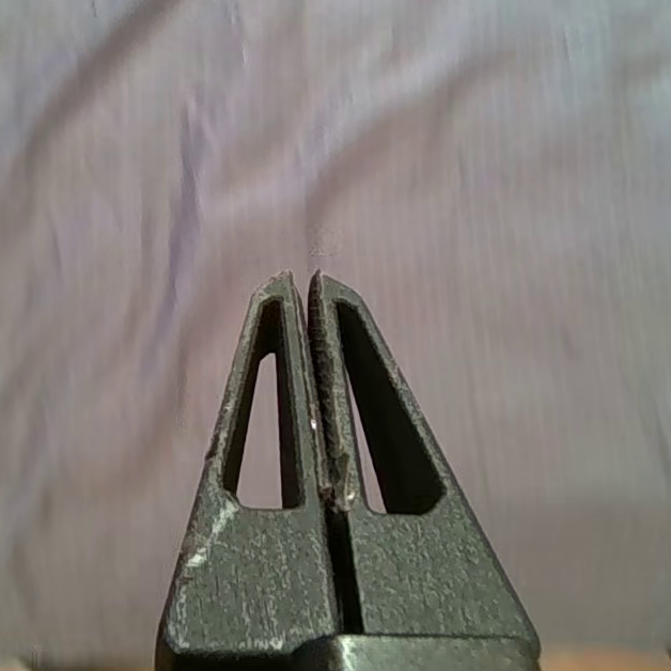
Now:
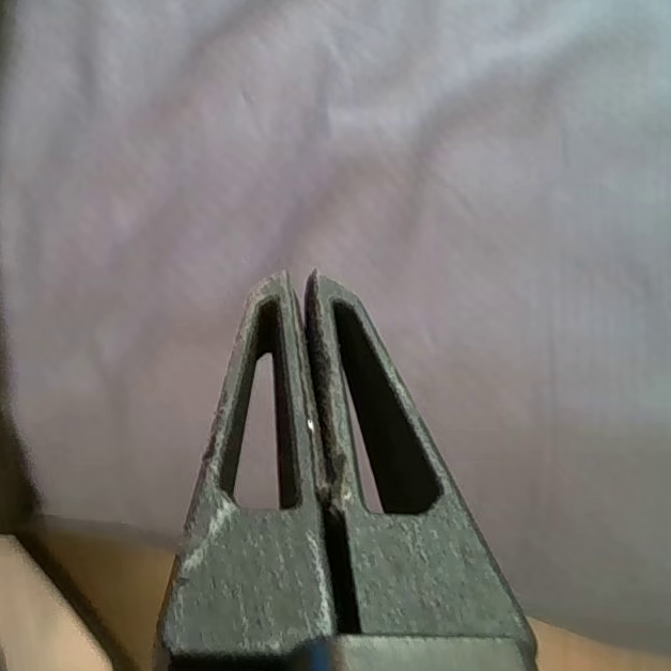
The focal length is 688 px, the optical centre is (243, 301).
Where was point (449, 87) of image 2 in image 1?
[330, 145]
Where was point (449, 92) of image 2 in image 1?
[331, 152]
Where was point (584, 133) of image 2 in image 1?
[485, 180]
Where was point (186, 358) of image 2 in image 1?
[98, 520]
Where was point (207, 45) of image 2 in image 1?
[44, 132]
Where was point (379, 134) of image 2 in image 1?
[262, 218]
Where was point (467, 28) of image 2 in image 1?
[339, 65]
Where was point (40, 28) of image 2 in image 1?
out of view
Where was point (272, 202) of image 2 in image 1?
[157, 322]
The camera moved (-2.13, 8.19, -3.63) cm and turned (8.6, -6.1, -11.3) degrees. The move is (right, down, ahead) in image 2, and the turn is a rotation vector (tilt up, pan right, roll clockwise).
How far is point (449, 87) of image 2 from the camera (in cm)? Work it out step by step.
Same point in image 1: (330, 145)
Lens distortion: small
With the camera's turn undone = (330, 145) rotated by (-8.6, 6.1, 11.3) degrees = (422, 275)
Disparity in y = 275 − 87 = 188 px
Pixels from centre = 275 − 301 = -26 px
Depth = (focal length × move down − pixels from centre × move ahead) / disparity = (688 × 8.19 − (-26) × (-3.63)) / 188 = (5634.72 − 94.38) / 188 = 5540.34 / 188 = 29.5 cm
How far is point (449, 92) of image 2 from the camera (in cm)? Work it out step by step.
Same point in image 1: (331, 152)
Lens distortion: small
With the camera's turn undone = (331, 152) rotated by (-8.6, 6.1, 11.3) degrees = (422, 282)
Disparity in y = 282 − 92 = 190 px
Pixels from centre = 282 − 301 = -19 px
Depth = (focal length × move down − pixels from centre × move ahead) / disparity = (688 × 8.19 − (-19) × (-3.63)) / 190 = (5634.72 − 68.97) / 190 = 5565.75 / 190 = 29.3 cm
